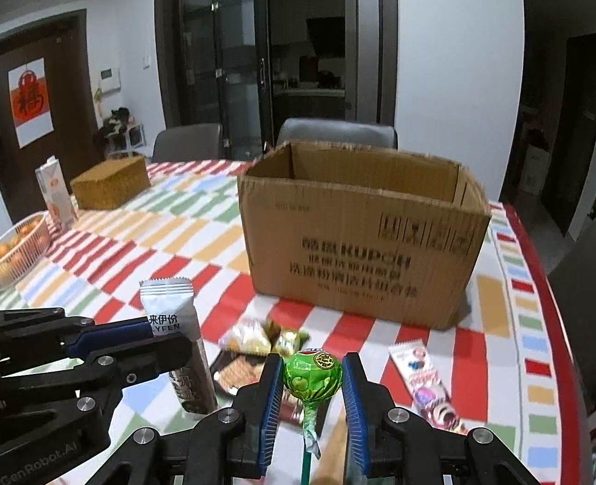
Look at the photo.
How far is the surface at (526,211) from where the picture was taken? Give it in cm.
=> That's 217.8 cm.
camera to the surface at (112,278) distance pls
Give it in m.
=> Approximately 0.397 m.
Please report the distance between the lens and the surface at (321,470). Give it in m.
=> 0.170 m or so.
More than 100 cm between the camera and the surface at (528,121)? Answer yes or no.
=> yes
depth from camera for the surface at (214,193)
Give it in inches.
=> 24.7 in from the camera.
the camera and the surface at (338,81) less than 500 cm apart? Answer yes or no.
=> yes
